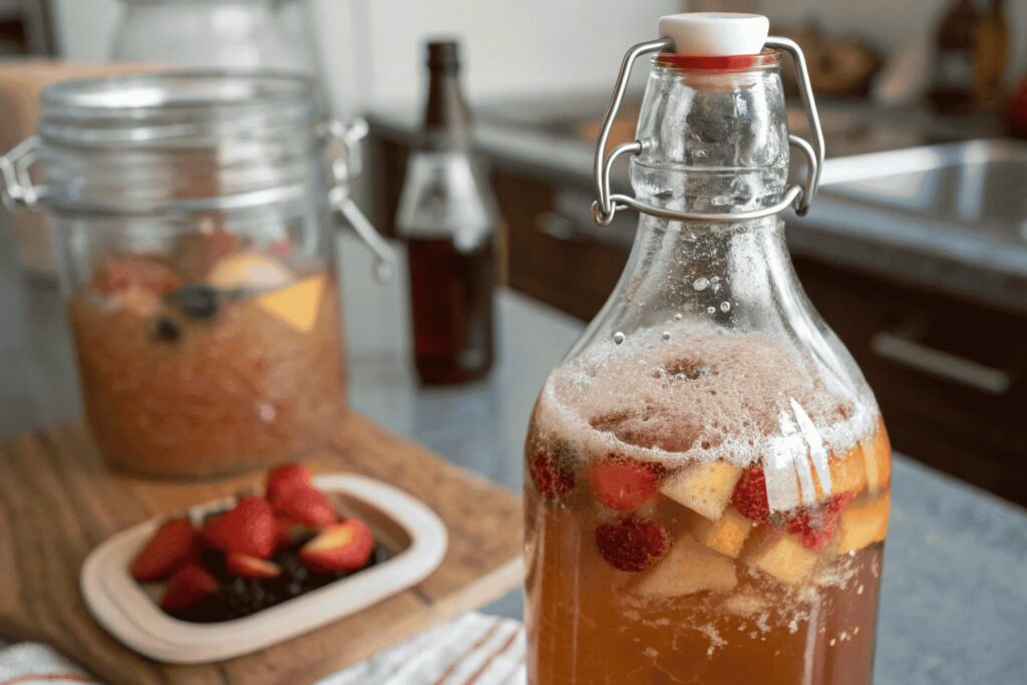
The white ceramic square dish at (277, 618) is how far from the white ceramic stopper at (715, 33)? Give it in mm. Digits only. 278
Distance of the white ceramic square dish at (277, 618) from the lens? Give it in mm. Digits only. 582
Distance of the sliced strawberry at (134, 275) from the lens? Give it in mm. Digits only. 691
